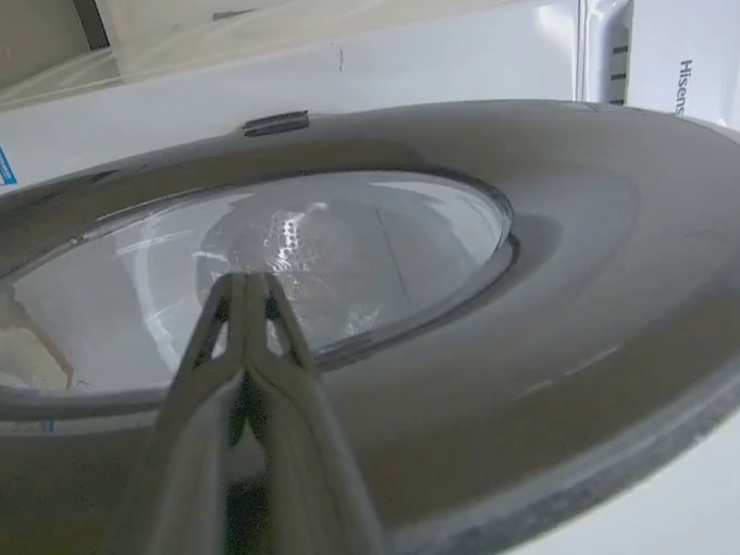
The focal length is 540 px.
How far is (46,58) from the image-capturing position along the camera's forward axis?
0.76 meters

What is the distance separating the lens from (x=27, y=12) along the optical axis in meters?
0.72

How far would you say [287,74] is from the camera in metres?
0.55

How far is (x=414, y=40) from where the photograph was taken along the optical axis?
0.54 meters

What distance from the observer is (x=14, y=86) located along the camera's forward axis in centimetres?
68.0

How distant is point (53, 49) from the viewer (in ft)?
2.55

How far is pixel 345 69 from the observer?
0.55m

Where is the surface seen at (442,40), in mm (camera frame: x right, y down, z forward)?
(69, -234, 545)

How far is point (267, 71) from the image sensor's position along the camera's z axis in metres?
0.55

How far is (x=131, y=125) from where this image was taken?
1.823 ft
